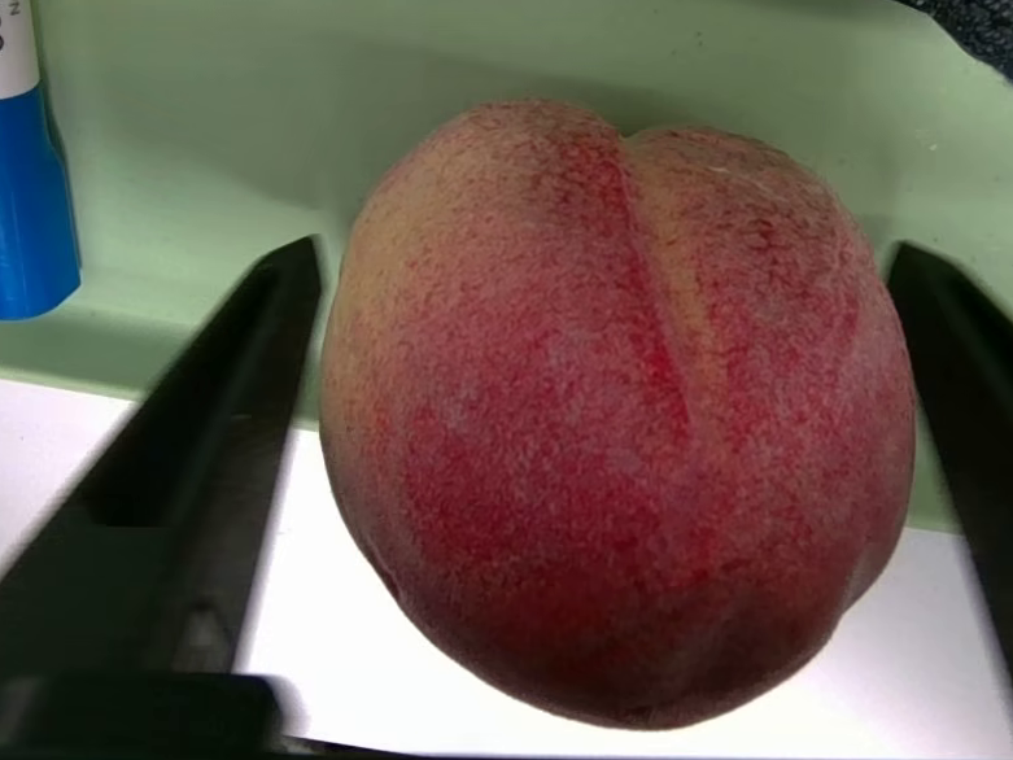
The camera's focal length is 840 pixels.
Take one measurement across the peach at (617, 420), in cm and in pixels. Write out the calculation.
Actual size ≈ 6.0 cm
Edge pixels: (321, 367), (913, 474)
Size in pixels = √((913 - 321)² + (474 - 367)²) = 602 px
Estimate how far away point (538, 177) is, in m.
0.081
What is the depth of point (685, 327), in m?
0.075
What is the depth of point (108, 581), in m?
0.068
